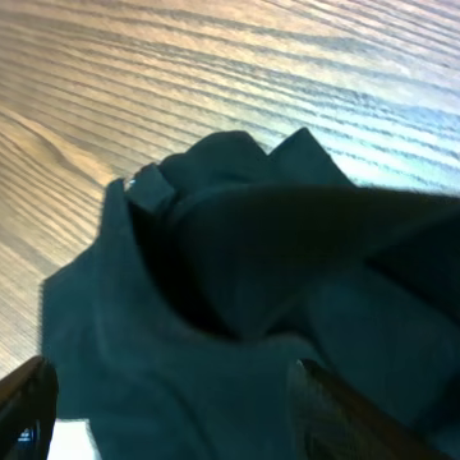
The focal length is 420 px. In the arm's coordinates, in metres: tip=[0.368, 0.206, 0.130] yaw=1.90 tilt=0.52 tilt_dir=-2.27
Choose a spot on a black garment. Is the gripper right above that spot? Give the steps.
Black garment: at (417, 326)
Spot straight below the gripper: (242, 293)
Offset right in the picture ≈ 0.079 m
Offset up in the picture ≈ -0.007 m
Picture right, in the arm's axes = (cos(yaw), sin(yaw)) = (cos(1.90), sin(1.90)) = (-0.323, 0.946)
Picture up, in the arm's axes = (-sin(yaw), cos(yaw)) = (-0.946, -0.323)
Move = offset right × picture right + offset up × picture up = 0.079 × (-0.323, 0.946) + (-0.007) × (-0.946, -0.323) = (-0.019, 0.077) m
Goal = tip + move = (0.368, 0.206) + (-0.019, 0.077) = (0.349, 0.283) m
Distance to move = √((-0.019)² + 0.077²) = 0.079 m
Lined up (within 0.02 m)? 0.079 ≥ 0.02, so no
